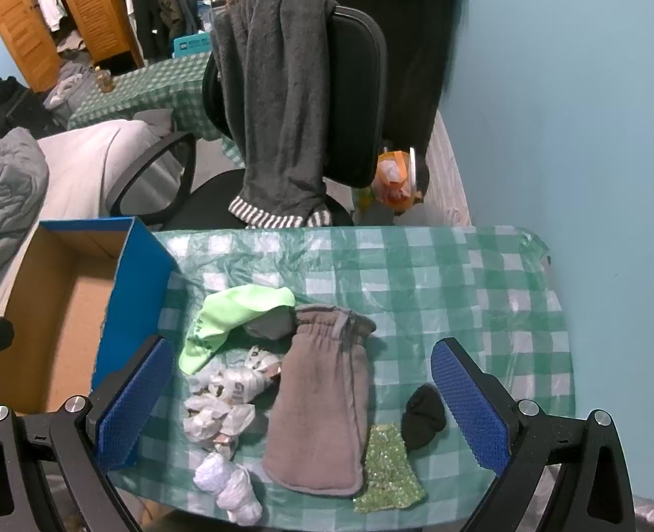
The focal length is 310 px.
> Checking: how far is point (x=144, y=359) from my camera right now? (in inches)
It's roughly 3.4 inches from the lens.
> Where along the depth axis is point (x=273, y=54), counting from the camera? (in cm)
Depth: 48.9 centimeters.
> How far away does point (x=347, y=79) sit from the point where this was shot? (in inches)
The depth is 18.9 inches.
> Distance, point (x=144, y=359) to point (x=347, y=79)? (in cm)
It comes to 54.3 centimeters.
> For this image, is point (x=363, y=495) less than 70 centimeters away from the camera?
Yes
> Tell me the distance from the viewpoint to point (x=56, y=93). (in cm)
Estimated at 125.3 centimeters.
